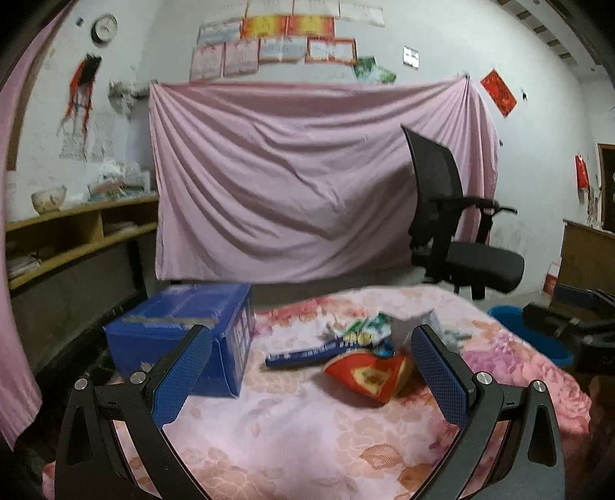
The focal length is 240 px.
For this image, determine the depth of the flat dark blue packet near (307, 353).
The depth is 26 centimetres.

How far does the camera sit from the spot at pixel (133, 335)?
The depth is 17 centimetres.

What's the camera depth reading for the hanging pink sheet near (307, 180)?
Estimated at 107 centimetres.

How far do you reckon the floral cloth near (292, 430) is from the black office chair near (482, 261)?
~78 centimetres

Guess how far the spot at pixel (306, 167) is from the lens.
Close to 106 centimetres.

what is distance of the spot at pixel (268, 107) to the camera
Roughly 96 centimetres from the viewpoint.

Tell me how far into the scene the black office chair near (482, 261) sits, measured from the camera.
The depth is 64 centimetres.

